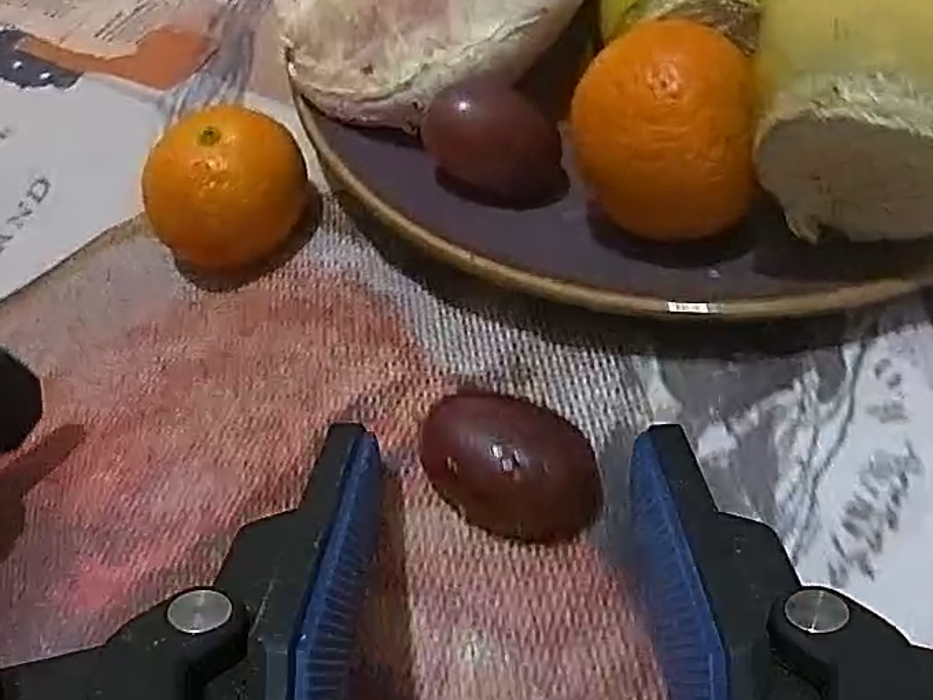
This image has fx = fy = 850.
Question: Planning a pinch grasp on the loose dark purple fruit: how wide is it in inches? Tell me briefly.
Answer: Roughly 1.1 inches.

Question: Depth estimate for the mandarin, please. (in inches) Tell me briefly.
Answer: Looks like 6.1 inches.

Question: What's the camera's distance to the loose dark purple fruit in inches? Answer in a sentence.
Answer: That's 4.6 inches.

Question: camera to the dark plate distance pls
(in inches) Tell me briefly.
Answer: About 5.1 inches.

